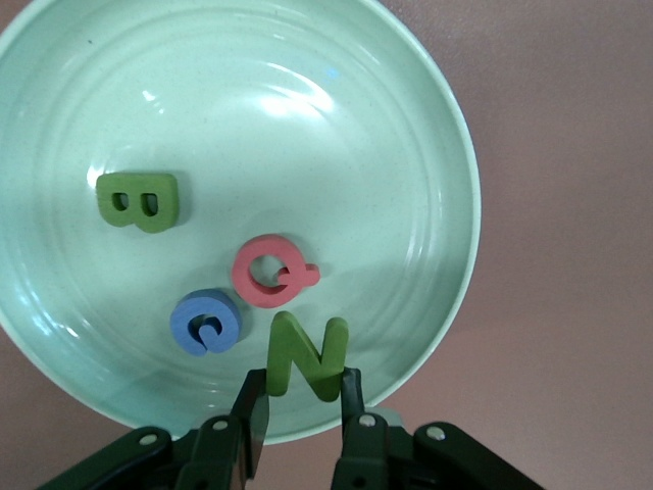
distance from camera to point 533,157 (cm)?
Relative to the camera, point 533,157 sits at a depth of 17.7 centimetres.

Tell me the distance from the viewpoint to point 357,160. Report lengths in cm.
The depth of point 357,160 is 16.8 centimetres.

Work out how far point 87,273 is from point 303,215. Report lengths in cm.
A straight line from point 87,273 to point 303,215 would be 9.9 centimetres long.

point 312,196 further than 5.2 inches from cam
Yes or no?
Yes.

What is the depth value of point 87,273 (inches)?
The estimated depth of point 87,273 from the camera is 6.8 inches.

